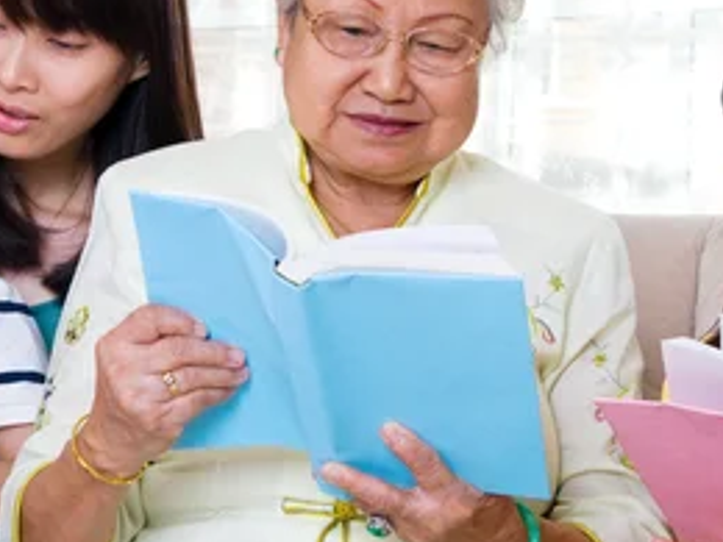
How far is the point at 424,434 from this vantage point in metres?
1.60

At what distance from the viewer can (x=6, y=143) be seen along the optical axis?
211 cm

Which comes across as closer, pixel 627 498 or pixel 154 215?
pixel 154 215

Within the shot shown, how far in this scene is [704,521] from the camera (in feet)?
5.60

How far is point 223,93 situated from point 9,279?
7.04 feet

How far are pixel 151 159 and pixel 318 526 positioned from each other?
1.49 feet

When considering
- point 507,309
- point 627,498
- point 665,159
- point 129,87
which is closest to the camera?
point 507,309

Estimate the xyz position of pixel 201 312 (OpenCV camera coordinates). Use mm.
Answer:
(-136, 35, 1632)

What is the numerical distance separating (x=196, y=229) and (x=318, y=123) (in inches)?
14.2

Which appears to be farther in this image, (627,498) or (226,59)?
(226,59)

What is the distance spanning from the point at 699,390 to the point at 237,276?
40 cm

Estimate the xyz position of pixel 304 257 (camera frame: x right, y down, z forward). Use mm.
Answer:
(-46, -11, 1540)

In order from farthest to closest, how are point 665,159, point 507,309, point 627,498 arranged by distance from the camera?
point 665,159, point 627,498, point 507,309

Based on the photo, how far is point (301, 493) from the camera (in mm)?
1843

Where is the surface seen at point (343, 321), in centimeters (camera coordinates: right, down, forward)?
(-1, 4, 150)

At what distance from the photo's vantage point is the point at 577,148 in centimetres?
403

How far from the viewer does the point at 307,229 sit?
194 cm

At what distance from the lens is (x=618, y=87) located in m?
4.00

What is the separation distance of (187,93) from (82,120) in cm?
15

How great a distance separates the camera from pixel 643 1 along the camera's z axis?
3984 mm

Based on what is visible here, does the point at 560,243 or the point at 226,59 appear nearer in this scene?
the point at 560,243

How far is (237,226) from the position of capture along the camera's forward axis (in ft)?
5.04

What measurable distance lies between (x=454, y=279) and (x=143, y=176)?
2.05 ft
